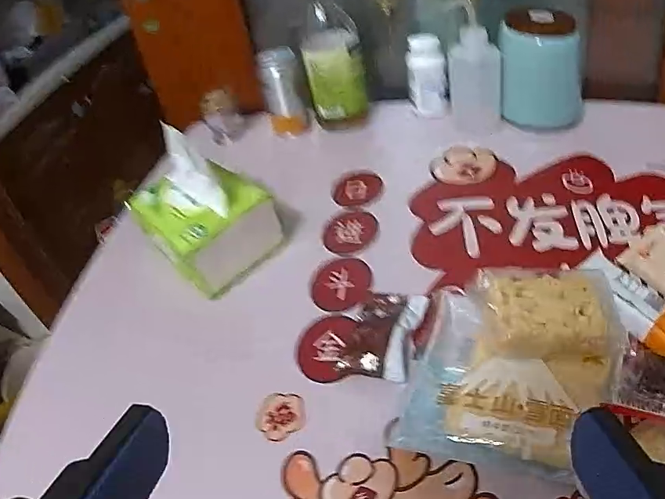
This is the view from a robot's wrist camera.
The estimated width of the green tissue box at x=204, y=229 is 10.0 centimetres.
The segment joining the green tissue box at x=204, y=229 and the teal canister at x=539, y=73 has a length of 40.3 centimetres.
Looking at the teal canister at x=539, y=73 and the green tissue box at x=204, y=229, the camera sits closer to the green tissue box.
